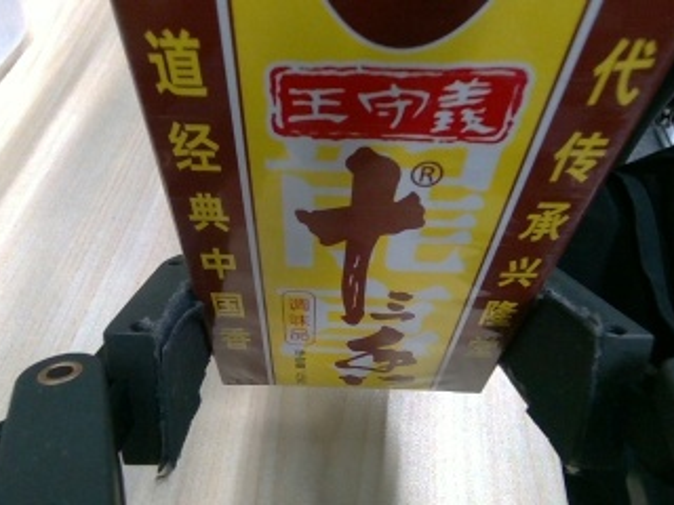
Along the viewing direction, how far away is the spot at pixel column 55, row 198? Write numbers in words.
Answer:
sixteen centimetres
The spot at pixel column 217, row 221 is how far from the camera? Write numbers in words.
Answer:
seven centimetres
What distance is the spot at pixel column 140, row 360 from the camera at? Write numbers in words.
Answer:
six centimetres
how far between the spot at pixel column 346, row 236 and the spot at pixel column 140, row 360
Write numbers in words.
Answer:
four centimetres
